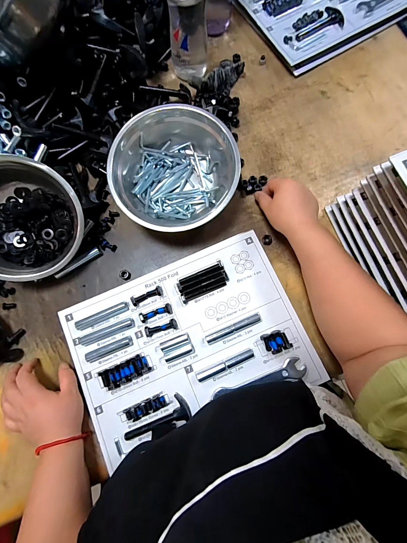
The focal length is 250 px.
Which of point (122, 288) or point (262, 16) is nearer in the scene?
point (122, 288)

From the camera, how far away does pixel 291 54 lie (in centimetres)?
51.4

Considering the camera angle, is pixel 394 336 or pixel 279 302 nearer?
pixel 394 336

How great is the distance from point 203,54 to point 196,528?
0.666 meters

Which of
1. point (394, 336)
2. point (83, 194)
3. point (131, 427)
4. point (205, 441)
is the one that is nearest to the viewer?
point (205, 441)

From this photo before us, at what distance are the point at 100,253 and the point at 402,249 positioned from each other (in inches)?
18.52

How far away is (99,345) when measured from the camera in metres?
0.423

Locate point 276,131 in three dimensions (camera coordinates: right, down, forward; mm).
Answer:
(146, -281, 504)

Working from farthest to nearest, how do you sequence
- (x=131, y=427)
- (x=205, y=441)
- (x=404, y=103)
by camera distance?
(x=404, y=103) > (x=131, y=427) > (x=205, y=441)

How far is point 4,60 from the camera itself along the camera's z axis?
1.375 ft

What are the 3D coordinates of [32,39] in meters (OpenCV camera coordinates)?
(-0.274, -0.372, 0.402)

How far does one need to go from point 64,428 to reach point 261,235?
1.427 feet

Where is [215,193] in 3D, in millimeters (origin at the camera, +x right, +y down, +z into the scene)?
(21, -141, 454)

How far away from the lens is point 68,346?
42.5 cm

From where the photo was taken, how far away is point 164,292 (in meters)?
0.437

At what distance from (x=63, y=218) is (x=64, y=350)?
0.226 metres

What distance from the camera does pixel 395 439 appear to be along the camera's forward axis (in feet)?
0.623

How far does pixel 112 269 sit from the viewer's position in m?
0.455

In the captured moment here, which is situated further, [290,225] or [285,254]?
[285,254]

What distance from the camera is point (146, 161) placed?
1.516 ft

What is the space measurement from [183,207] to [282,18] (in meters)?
0.471

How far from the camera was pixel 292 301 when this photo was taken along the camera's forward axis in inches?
17.05

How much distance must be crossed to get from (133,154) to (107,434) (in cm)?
46.5
